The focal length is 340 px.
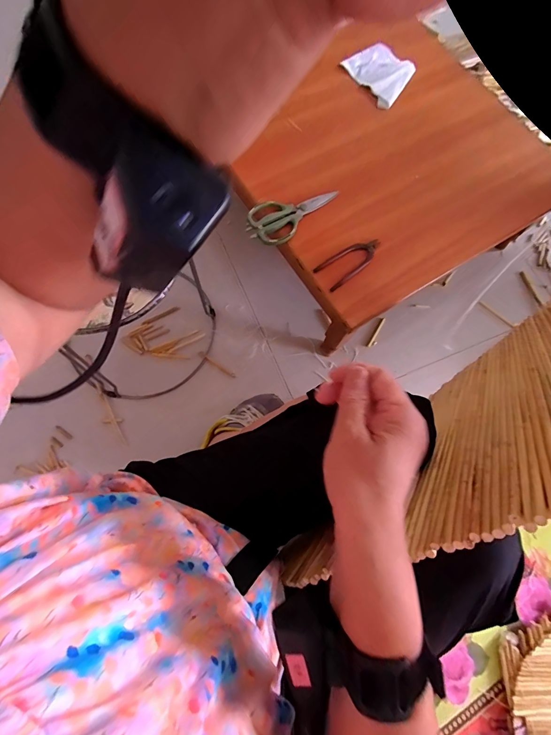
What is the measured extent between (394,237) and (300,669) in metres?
0.705

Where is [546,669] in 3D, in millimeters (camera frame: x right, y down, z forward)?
(506, 564, 644)

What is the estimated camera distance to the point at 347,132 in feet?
2.550

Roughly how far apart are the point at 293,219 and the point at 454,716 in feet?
3.198

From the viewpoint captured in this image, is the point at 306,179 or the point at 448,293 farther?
the point at 448,293

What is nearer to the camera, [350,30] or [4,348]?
[4,348]

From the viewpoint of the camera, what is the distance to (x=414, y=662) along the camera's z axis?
20.9 centimetres

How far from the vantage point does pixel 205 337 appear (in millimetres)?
839

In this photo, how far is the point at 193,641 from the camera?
24.5 centimetres

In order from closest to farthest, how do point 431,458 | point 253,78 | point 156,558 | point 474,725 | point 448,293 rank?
point 253,78 → point 156,558 → point 431,458 → point 474,725 → point 448,293

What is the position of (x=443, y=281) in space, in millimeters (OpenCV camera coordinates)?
(451, -229, 922)

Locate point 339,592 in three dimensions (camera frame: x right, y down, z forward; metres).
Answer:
(0.043, 0.153, 0.233)

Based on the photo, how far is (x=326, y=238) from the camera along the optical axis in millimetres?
683

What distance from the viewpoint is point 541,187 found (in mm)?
753

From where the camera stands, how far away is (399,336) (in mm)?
894

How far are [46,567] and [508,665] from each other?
34.34 inches

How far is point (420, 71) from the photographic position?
32.78 inches

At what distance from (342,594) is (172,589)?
0.117m

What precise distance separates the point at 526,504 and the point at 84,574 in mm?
296

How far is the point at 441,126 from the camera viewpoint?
2.632 feet

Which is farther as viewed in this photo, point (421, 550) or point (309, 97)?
point (309, 97)

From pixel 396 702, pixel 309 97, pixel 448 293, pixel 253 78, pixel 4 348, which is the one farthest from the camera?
pixel 448 293

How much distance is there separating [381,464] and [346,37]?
1.077 meters
